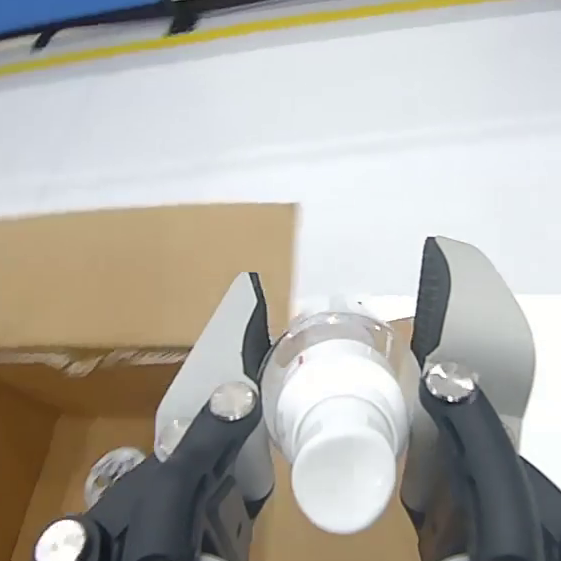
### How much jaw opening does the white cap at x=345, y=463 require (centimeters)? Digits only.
1.7

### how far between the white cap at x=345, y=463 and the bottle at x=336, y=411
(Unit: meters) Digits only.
0.008

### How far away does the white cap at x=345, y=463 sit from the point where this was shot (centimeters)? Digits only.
8.2

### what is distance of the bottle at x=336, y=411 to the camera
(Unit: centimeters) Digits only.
8.4

